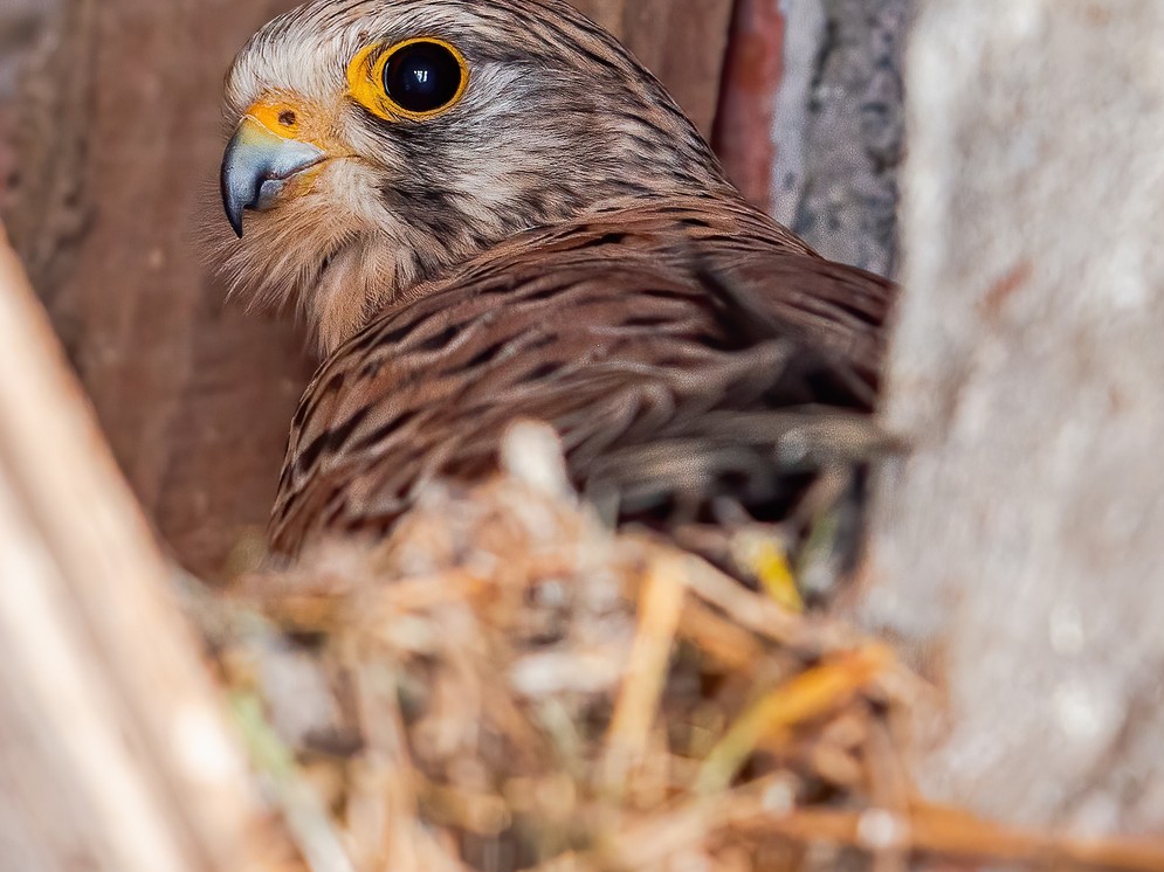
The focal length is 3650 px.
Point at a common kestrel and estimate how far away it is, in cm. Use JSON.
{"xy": [524, 267], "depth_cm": 42.4}
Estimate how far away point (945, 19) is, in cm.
31.3
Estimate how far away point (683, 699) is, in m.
0.310
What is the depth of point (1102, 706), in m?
0.303
